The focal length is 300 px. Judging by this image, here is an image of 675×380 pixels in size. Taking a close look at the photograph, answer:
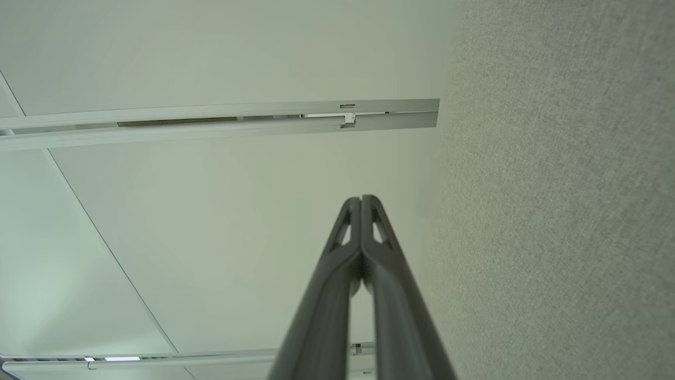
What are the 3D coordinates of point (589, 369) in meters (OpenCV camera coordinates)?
(0.140, 0.100, 0.159)

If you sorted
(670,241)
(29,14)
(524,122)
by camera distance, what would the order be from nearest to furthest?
(670,241) < (524,122) < (29,14)

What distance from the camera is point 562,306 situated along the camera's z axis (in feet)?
0.575

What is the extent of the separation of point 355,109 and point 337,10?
0.212 metres

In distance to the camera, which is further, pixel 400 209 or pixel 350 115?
pixel 400 209

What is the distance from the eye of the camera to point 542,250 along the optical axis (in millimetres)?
189

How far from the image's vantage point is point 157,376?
150.4 cm

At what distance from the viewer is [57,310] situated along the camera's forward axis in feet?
3.980

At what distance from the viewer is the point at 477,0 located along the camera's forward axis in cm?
26.4

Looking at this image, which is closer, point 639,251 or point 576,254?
point 639,251

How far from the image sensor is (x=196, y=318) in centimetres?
120.6

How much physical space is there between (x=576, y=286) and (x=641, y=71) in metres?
0.115

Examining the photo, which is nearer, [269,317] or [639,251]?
[639,251]

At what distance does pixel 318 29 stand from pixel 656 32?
0.594 m

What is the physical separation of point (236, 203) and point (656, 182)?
879 mm

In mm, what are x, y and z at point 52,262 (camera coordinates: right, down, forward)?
(-976, 247, 1046)

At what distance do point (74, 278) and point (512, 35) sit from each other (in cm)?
145.0

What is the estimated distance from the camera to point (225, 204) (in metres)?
0.885

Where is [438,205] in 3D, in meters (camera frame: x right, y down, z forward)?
(0.136, 0.020, 0.397)

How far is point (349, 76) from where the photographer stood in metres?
0.667

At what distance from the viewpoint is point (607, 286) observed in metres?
0.144

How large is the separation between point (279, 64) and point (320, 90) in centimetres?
10.6

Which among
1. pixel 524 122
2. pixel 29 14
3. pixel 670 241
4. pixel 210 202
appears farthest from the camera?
pixel 210 202
